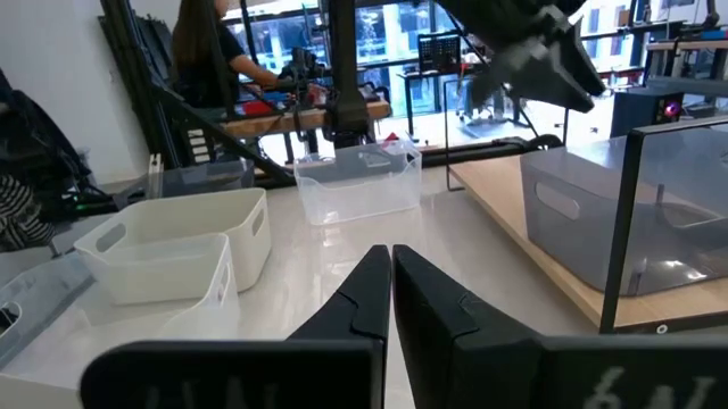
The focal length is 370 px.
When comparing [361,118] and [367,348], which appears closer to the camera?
[367,348]

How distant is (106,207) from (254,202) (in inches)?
18.18

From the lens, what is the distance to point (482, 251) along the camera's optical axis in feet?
1.494

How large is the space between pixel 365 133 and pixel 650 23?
13.368 feet

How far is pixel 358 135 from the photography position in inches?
28.92

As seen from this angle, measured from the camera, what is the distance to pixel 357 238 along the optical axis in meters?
0.531

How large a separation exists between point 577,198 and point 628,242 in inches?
2.34

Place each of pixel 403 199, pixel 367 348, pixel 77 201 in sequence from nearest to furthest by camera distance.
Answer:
pixel 367 348
pixel 403 199
pixel 77 201

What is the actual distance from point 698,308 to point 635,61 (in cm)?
431.5

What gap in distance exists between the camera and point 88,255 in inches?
15.71

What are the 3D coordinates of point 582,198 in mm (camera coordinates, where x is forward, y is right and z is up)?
(286, 169, 5)

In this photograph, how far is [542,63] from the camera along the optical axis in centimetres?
31.9

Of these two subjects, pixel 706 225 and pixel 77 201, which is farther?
pixel 77 201

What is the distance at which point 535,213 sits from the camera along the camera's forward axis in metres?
0.368

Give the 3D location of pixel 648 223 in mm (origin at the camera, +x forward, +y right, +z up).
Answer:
(235, 182, -11)

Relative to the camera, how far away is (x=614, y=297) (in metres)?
0.257

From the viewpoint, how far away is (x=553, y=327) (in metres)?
0.321
